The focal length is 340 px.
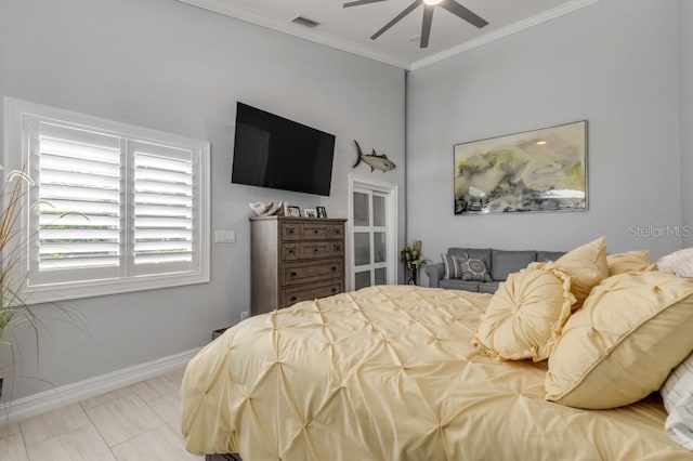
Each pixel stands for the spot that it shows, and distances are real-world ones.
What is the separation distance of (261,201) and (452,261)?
249cm

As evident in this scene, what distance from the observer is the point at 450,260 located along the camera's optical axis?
4426 millimetres

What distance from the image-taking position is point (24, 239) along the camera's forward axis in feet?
7.47

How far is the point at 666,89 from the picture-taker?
3533 millimetres

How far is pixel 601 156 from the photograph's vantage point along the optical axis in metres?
3.90

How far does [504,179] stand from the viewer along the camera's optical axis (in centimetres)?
454

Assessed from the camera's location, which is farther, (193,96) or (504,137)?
(504,137)

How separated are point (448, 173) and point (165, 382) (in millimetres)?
4317

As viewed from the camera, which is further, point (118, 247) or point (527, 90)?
point (527, 90)

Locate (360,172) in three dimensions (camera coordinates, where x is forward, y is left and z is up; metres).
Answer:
(4.79, -0.19, 0.81)

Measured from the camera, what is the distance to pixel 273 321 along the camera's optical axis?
5.46 ft

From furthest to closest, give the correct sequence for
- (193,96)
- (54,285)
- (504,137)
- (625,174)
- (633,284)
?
(504,137) > (625,174) > (193,96) > (54,285) > (633,284)

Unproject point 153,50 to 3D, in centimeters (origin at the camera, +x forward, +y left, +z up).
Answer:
(289, 163, 152)

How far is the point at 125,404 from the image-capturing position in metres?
2.40

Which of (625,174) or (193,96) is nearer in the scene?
(193,96)

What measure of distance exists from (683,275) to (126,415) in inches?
124

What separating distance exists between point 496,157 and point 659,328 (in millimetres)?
4145

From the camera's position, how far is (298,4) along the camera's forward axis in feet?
11.9

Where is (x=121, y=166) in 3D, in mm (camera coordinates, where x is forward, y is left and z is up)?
(2693, 1765, 506)

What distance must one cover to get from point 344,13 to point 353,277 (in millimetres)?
3242

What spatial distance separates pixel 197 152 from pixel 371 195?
2633 millimetres

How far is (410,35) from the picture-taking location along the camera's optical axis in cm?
452

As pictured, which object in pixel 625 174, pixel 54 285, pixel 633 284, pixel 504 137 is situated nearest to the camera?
pixel 633 284
